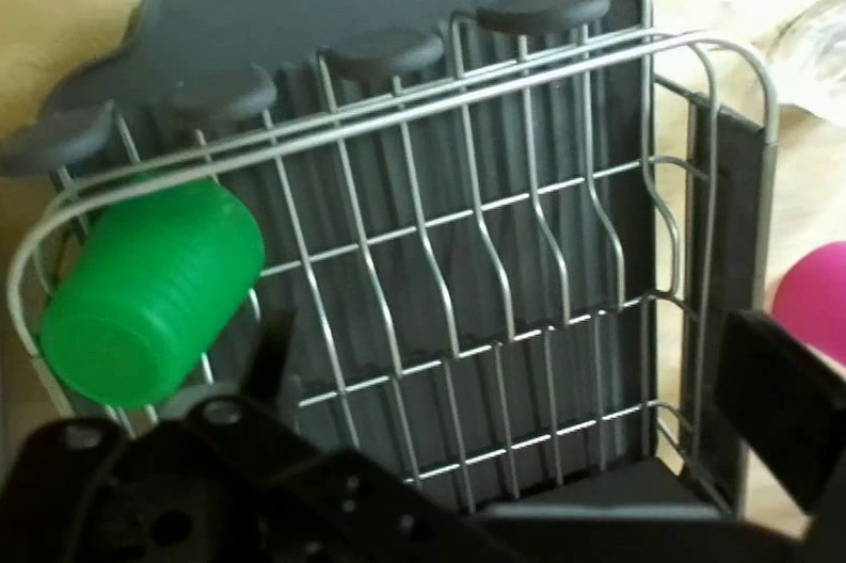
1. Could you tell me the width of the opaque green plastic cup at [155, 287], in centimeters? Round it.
6
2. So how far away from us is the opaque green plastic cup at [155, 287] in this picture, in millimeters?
293
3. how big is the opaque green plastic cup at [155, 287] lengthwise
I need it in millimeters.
104
